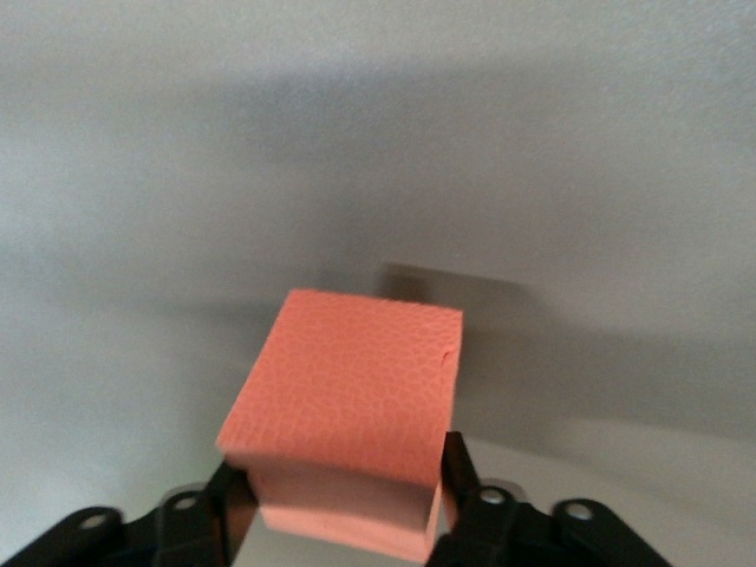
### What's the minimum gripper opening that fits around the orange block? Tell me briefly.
Best guess: 61 millimetres.

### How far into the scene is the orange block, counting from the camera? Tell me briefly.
Looks like 128 millimetres.

